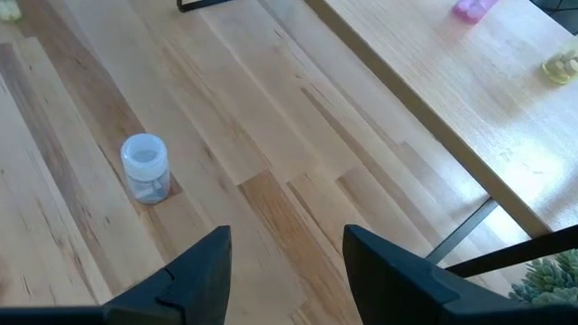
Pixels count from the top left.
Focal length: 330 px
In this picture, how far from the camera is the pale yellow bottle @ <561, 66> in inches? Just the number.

9.0

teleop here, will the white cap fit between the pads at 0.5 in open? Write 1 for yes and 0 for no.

0

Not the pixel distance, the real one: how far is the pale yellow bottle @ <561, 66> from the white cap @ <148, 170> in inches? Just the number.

11.9

